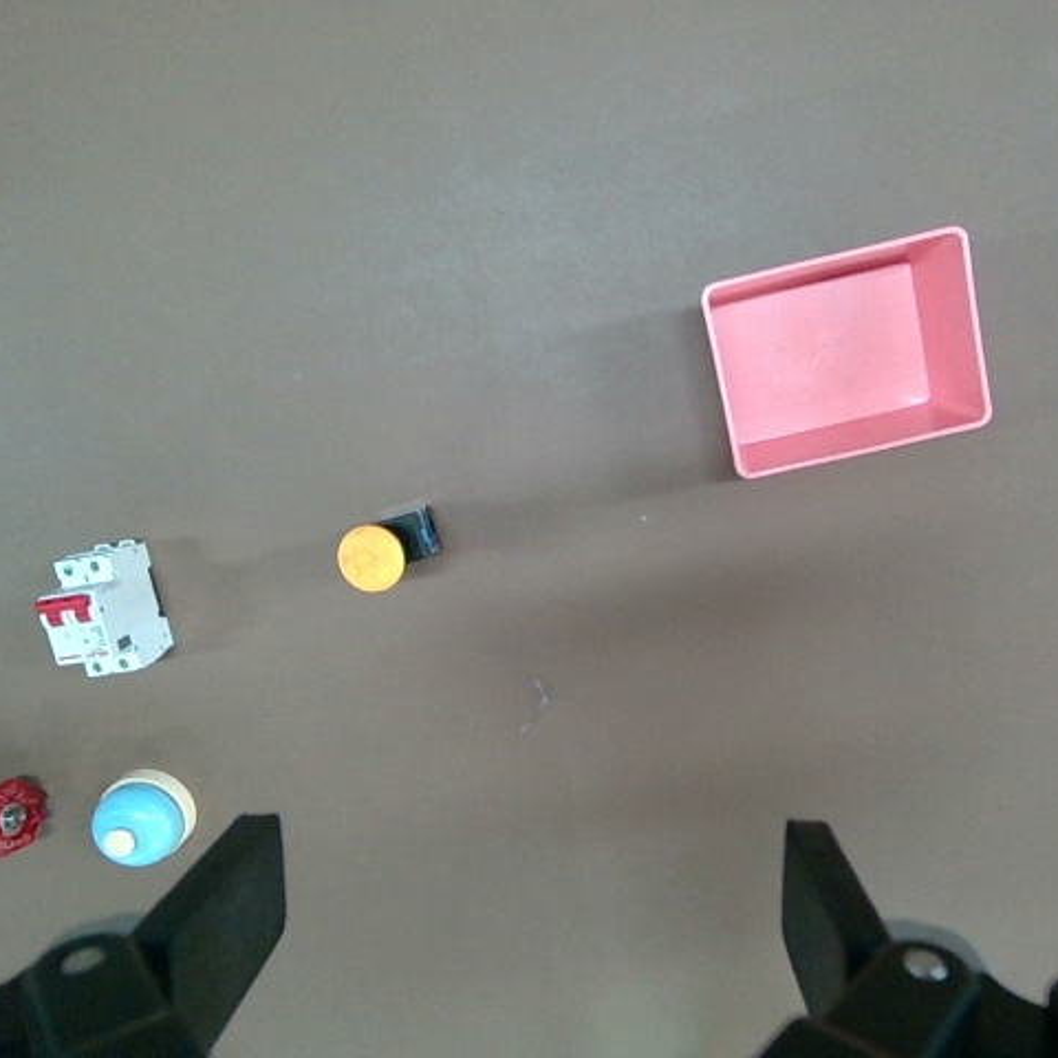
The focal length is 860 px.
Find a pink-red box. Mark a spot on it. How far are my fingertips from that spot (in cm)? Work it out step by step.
Where the fingertips would meet: at (542, 843), depth ≈ 16.4 cm
Pink-red box: at (847, 355), depth ≈ 52.8 cm
Forward = object depth − fingertip depth = 52.8 − 16.4 = 36.4 cm
Right of the fingertips ≈ 16.5 cm
Down from the fingertips ≈ -16.9 cm
Total distance = √(forward² + right² + down²) = √(36.4² + 16.5² + (-16.9)²) = 43.4 cm
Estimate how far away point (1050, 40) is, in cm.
49.2
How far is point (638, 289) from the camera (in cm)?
52.6
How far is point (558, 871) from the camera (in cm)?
60.8
